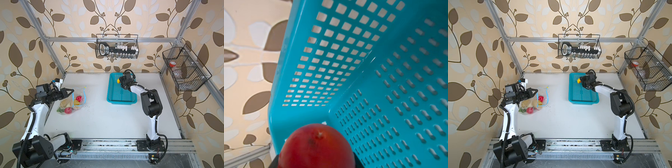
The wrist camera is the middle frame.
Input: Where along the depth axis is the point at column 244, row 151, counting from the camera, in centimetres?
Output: 55.0 cm.
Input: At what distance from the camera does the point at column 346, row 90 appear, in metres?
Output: 0.202 m.
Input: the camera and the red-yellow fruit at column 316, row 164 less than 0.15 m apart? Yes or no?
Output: Yes.
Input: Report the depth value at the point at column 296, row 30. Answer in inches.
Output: 4.1 in.
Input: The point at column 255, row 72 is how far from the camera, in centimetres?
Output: 28.3 cm.
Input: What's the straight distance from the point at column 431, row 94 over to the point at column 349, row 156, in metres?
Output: 0.104 m.
